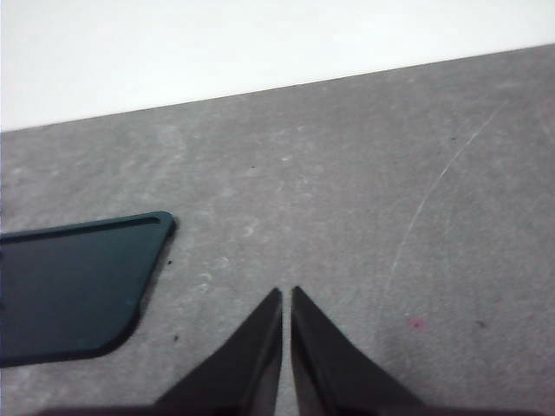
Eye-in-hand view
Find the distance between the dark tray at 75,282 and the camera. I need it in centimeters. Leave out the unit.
32.9

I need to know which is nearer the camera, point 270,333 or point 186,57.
point 270,333

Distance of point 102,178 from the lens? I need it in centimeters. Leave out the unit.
49.9

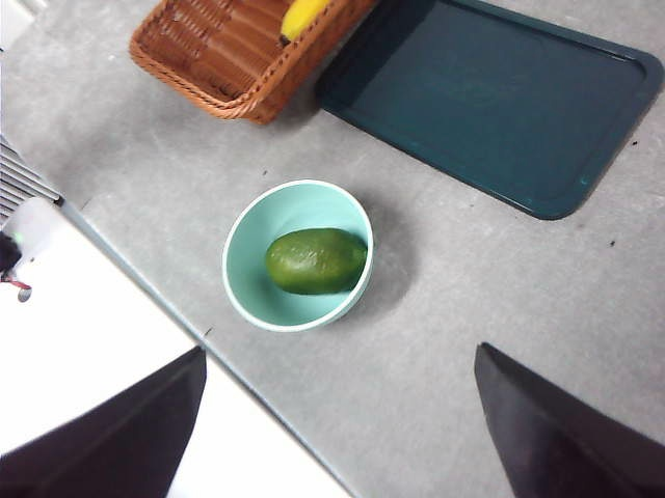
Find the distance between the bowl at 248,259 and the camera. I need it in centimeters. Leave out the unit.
37.9

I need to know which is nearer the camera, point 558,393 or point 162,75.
point 558,393

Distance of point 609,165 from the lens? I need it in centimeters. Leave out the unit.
35.5

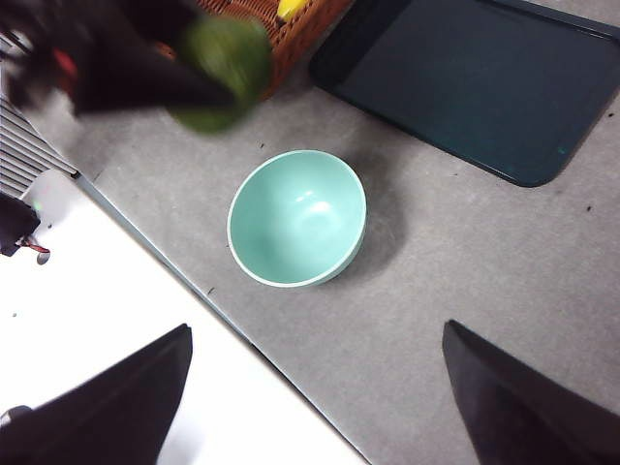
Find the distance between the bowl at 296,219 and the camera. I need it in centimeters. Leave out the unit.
40.5

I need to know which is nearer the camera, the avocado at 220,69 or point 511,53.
avocado at 220,69

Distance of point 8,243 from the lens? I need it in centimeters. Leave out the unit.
50.8

